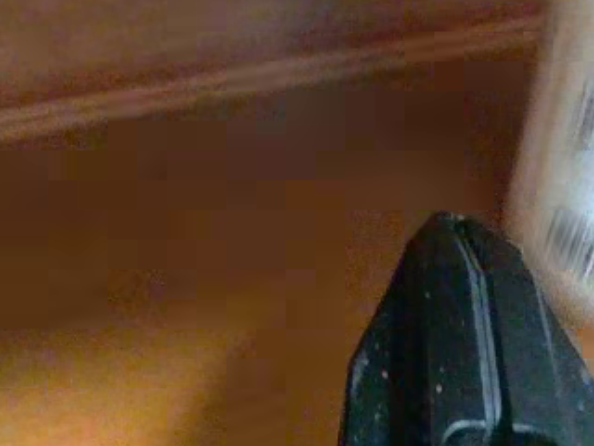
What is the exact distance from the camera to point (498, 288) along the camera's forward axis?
8.4cm

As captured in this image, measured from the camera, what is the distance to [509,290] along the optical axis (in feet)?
0.276

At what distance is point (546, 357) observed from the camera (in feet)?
0.247

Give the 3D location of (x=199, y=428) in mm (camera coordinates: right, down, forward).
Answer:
(-15, 32, 120)

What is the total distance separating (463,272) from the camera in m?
0.086

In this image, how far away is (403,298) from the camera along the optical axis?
0.290ft

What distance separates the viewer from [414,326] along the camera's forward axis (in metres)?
0.081

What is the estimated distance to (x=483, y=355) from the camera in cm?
7.5

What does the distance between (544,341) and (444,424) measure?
18 mm

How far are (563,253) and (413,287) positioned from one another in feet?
0.186

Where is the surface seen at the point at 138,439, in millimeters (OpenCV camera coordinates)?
(-24, 34, 122)

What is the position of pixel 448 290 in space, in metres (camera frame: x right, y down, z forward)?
(0.017, 0.008, 0.083)

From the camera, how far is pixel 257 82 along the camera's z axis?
199 millimetres

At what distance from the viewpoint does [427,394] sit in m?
0.071
